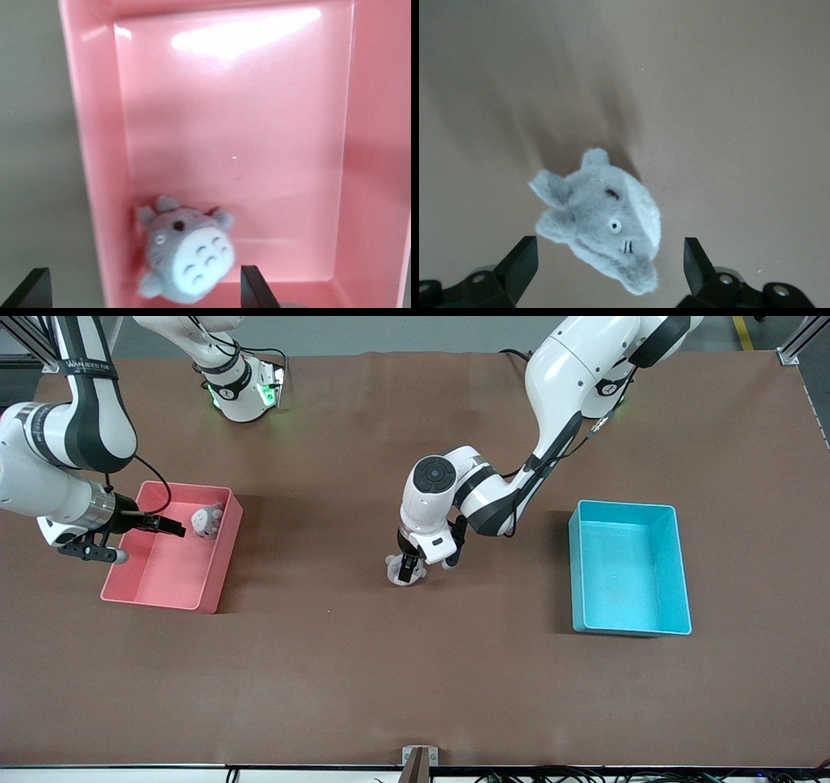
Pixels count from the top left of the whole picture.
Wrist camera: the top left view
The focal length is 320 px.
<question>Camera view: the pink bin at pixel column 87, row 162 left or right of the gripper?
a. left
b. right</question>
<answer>a</answer>
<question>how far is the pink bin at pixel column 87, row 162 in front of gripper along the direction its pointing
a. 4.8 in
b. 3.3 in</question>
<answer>b</answer>
